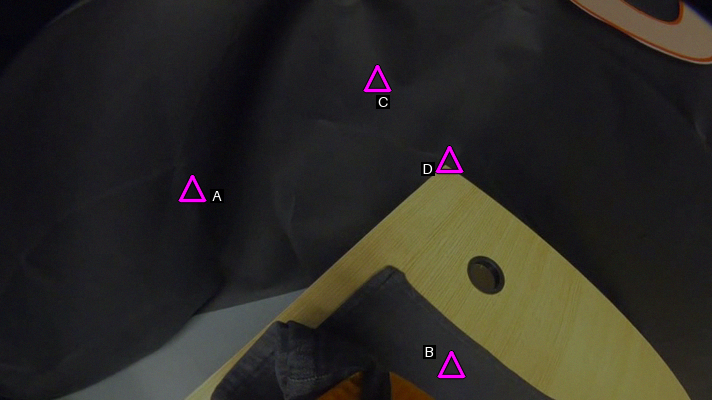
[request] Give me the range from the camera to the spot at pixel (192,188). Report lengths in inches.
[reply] 17.5 inches
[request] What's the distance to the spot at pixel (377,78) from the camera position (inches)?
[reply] 19.2 inches
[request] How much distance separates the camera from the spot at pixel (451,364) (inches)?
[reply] 9.7 inches
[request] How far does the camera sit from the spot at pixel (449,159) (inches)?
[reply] 20.1 inches
